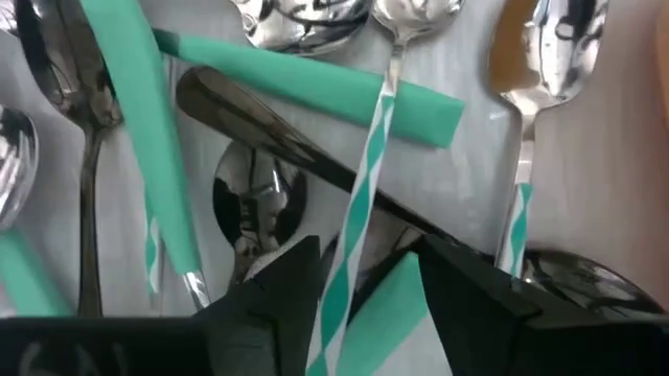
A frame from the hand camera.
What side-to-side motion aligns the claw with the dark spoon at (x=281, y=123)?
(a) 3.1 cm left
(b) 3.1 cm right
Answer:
(a) 3.1 cm left
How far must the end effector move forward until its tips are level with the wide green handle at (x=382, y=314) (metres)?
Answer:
0.007 m
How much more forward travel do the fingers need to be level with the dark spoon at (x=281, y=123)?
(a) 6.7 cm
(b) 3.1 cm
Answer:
(b) 3.1 cm
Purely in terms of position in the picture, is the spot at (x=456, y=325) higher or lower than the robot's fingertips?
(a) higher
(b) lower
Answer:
(b) lower
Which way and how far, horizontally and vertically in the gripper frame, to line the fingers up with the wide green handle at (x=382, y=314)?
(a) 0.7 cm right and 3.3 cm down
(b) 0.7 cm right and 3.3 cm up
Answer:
(a) 0.7 cm right and 3.3 cm down
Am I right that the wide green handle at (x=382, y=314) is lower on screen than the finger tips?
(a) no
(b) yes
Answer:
(b) yes
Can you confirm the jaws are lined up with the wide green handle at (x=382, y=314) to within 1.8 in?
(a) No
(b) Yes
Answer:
(b) Yes
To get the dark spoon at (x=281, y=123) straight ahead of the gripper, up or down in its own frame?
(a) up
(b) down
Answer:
(a) up
